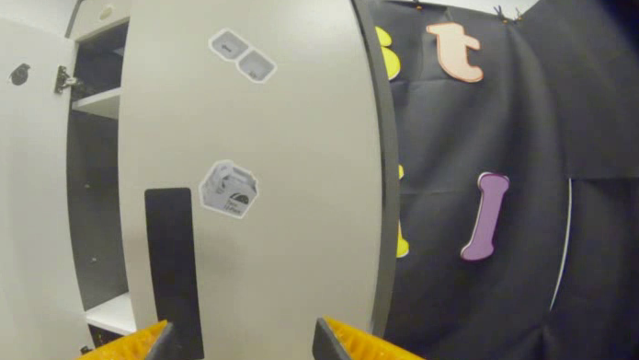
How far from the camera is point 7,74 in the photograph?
21.3cm

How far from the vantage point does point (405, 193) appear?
0.87 metres

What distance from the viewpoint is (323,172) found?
284 mm

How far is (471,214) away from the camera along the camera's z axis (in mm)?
833

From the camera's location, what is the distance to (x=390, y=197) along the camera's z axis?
29.2 centimetres

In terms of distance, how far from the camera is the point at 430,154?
86.6cm

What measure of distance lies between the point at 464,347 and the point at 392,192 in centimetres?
94.2

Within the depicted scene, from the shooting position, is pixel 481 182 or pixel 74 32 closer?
pixel 74 32

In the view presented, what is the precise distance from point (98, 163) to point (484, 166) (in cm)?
102.3

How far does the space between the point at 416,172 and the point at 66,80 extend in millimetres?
907

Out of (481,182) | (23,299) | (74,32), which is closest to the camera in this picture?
(23,299)

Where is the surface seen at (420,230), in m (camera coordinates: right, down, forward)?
(0.318, 0.162, 0.856)

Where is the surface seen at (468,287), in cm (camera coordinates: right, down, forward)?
(51.7, 36.2, 81.8)

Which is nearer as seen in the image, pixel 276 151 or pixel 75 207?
pixel 276 151

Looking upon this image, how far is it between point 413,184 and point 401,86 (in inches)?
13.87

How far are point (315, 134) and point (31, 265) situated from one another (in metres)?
0.45

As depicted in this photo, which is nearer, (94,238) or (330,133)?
(330,133)

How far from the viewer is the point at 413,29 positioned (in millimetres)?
892

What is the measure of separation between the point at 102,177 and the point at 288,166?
0.42 metres

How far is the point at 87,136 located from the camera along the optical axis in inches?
16.26

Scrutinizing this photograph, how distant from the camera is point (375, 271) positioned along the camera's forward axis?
0.957ft

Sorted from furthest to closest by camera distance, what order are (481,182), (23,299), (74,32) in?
(481,182)
(74,32)
(23,299)

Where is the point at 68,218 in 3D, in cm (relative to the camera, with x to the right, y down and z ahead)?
(-41.0, 6.4, 35.3)
